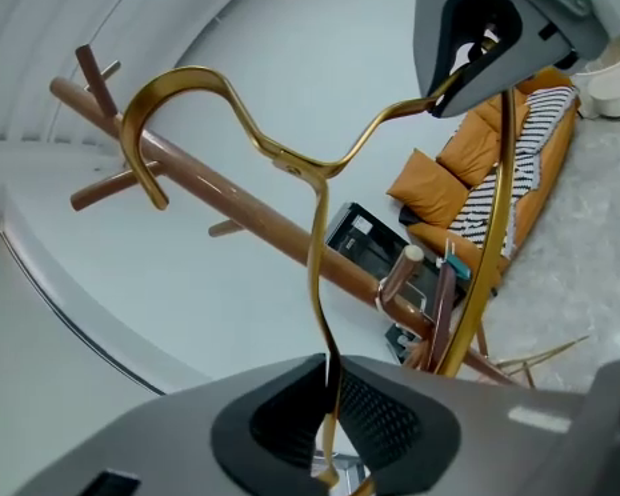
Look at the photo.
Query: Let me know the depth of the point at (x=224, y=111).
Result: 126.3 centimeters
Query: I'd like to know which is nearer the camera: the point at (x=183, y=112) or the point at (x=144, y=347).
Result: The point at (x=144, y=347)
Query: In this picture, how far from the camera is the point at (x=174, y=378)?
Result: 53.1 centimeters
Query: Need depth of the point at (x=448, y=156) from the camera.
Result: 118.0 centimeters
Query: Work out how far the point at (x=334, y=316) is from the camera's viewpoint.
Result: 146.0 centimeters
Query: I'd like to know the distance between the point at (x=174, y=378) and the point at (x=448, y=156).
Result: 190.7 centimeters
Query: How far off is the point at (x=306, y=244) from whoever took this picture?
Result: 20.2 centimeters
